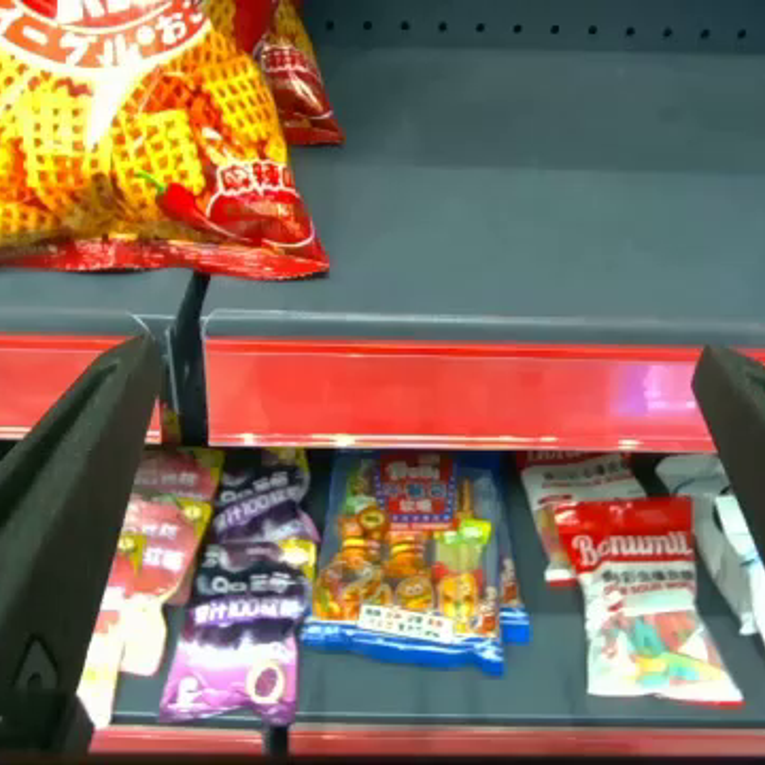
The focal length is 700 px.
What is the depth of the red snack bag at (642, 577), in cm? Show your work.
Physical span: about 15.7 cm
Opposite edges: (627, 499), (665, 695)
Span in the image = sqrt((665 - 627)^2 + (695 - 499)^2) = 200 px
Depth = focal length * physical span / span in the image = 700 * 15.7 / 200 = 55.0 cm
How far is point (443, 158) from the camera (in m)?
0.336
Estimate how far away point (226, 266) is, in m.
0.261
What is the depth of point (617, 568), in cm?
57.3
